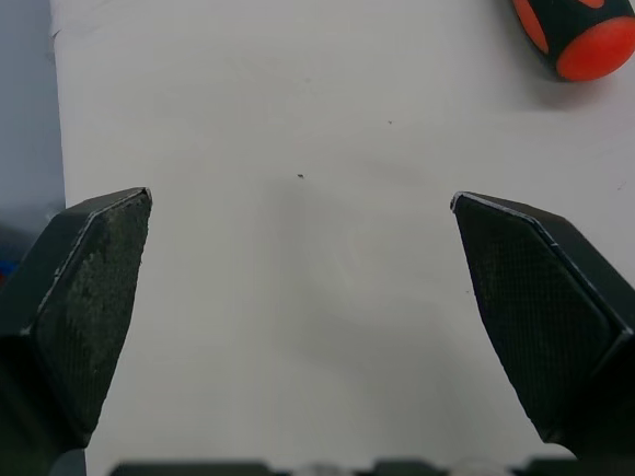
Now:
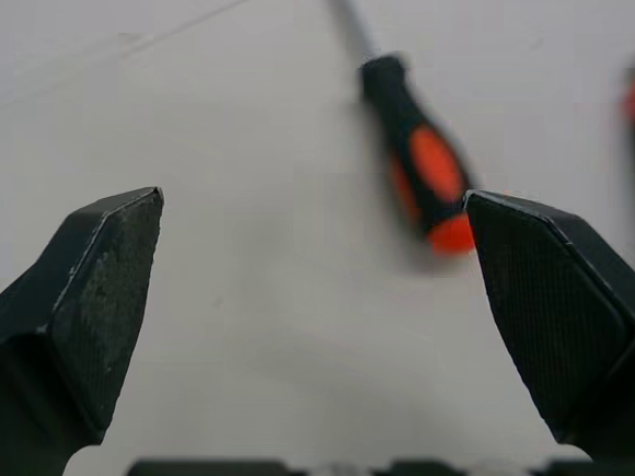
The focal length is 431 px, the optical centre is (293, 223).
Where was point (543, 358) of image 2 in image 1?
on the gripper
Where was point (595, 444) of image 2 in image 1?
on the gripper
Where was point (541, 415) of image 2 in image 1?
on the gripper
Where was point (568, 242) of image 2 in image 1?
on the gripper
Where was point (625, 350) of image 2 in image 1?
on the gripper
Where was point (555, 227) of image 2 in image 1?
on the gripper
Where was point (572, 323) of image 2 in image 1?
on the gripper
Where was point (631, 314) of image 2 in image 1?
on the gripper
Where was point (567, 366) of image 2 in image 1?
on the gripper
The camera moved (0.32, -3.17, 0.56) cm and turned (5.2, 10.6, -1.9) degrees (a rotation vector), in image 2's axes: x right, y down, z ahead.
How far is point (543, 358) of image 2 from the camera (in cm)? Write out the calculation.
Match in image 1: it moves with the camera, so can't triangulate
Depth: about 7.0 cm
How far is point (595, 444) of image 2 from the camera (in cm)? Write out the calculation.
Match in image 1: it moves with the camera, so can't triangulate
Depth: about 6.2 cm
